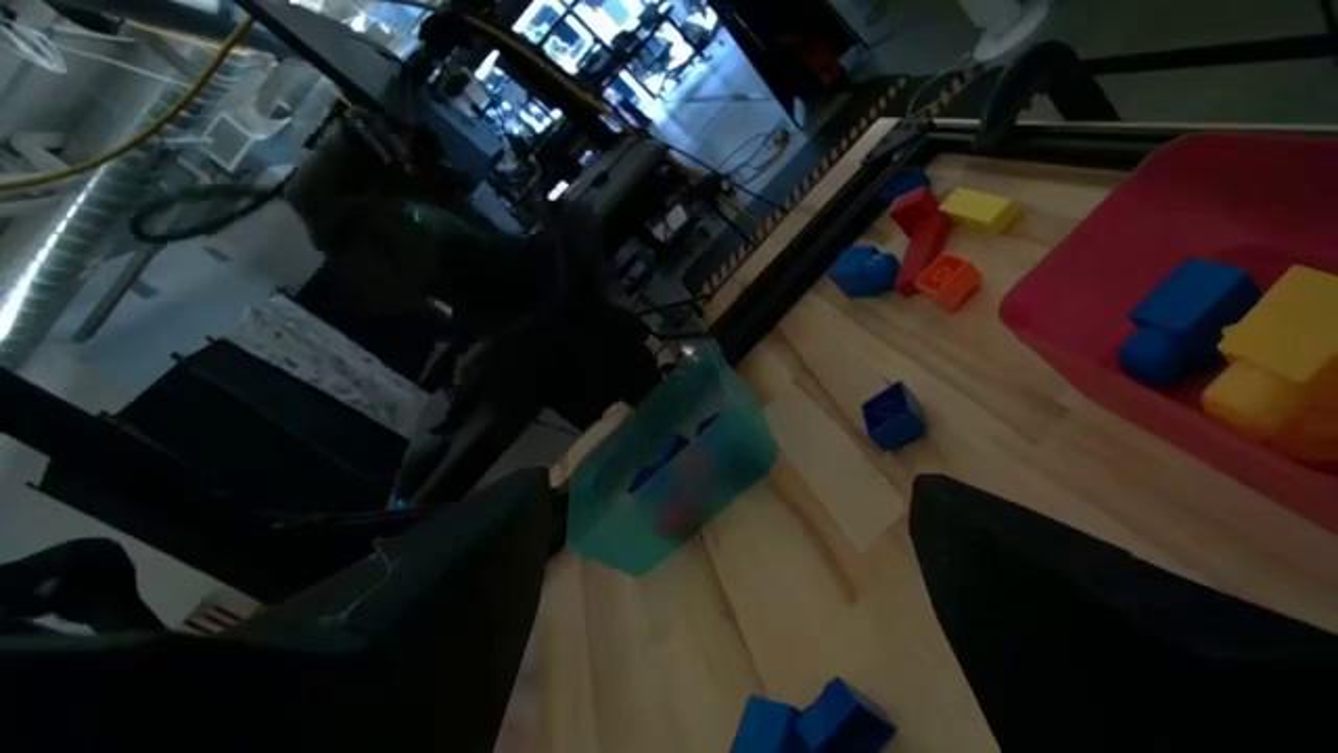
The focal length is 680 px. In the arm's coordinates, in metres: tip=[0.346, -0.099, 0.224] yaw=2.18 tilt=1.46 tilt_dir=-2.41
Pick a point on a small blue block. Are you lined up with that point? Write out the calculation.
Small blue block: pixel (893, 415)
Spot straight below the gripper: below the image
Offset right in the image ≈ -0.027 m
Offset up in the image ≈ 0.275 m
Image right, in the arm's axes = (cos(yaw), sin(yaw)) = (cos(2.18), sin(2.18)) = (-0.572, 0.820)
Image up, in the arm's axes = (-sin(yaw), cos(yaw)) = (-0.820, -0.572)
Move = offset right × image right + offset up × image up = -0.027 × (-0.572, 0.820) + 0.275 × (-0.820, -0.572) = (-0.210, -0.179) m
Target = tip + move = (0.346, -0.099) + (-0.210, -0.179) = (0.136, -0.278) m
Length of the move = √((-0.210)² + (-0.179)²) = 0.276 m
Lined up (within 0.02 m)? 0.276 ≥ 0.02, so no
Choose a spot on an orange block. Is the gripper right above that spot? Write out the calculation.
Orange block: pixel (950, 279)
Spot straight below the gripper: below the image
Offset right in the image ≈ 0.052 m
Offset up in the image ≈ 0.360 m
Image right, in the arm's axes = (cos(yaw), sin(yaw)) = (cos(2.18), sin(2.18)) = (-0.572, 0.820)
Image up, in the arm's axes = (-sin(yaw), cos(yaw)) = (-0.820, -0.572)
Move = offset right × image right + offset up × image up = 0.052 × (-0.572, 0.820) + 0.360 × (-0.820, -0.572) = (-0.325, -0.163) m
Target = tip + move = (0.346, -0.099) + (-0.325, -0.163) = (0.021, -0.262) m
Length of the move = √((-0.325)² + (-0.163)²) = 0.364 m
Lined up (within 0.02 m)? 0.364 ≥ 0.02, so no
